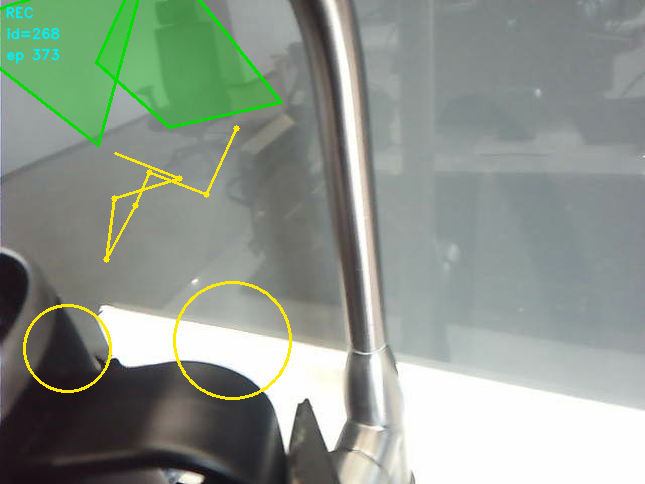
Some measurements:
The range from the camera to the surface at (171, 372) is 2.7 inches.
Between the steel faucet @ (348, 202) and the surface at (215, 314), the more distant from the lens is the surface at (215, 314).
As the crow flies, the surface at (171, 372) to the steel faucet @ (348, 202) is 6.7 inches.
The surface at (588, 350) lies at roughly 12.1 inches from the camera.
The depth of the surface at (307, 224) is 13.2 inches.
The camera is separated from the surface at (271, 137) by 12.1 inches.
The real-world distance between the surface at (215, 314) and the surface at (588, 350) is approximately 11.9 inches.
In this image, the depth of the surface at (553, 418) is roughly 12.7 inches.
